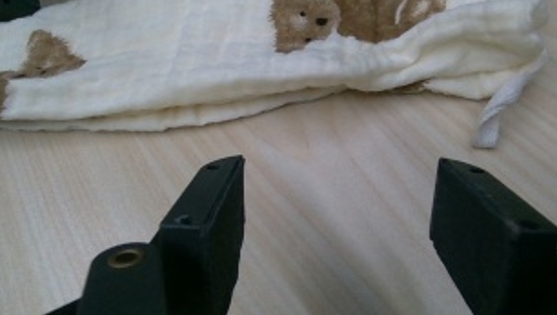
**Question:** camera to the spot at (486, 181) distance pls
**Answer:** 8.3 cm.

**Question:** Along the viewing direction, how far away is the spot at (415, 201)?
**Answer:** 13.7 cm.

**Question:** What's the distance from my viewpoint to the spot at (370, 142)?
**Answer:** 15.1 cm.

**Question:** Pick the nearer of the spot at (452, 173) and the spot at (530, 42).
**Answer:** The spot at (452, 173).

**Question:** Tell me the distance from the viewpoint to the spot at (539, 20).
**Answer:** 14.6 cm.

